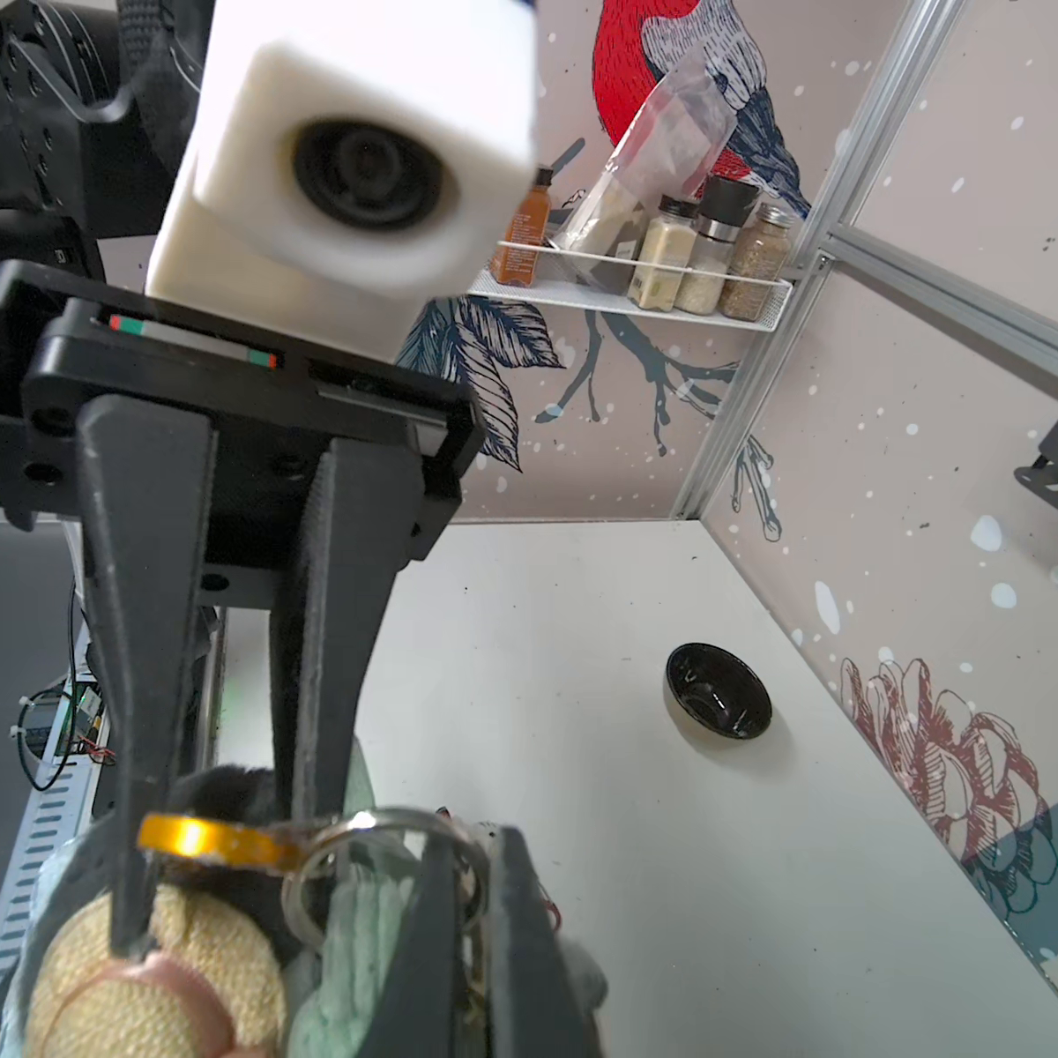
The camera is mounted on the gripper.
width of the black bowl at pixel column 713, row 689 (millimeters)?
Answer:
Maybe 80 mm.
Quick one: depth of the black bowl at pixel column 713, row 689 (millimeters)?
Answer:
The camera is 670 mm from the black bowl at pixel column 713, row 689.
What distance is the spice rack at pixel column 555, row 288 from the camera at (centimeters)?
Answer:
64.8 cm from the camera.
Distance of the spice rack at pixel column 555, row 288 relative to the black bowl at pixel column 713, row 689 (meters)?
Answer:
Straight line: 0.452 m.
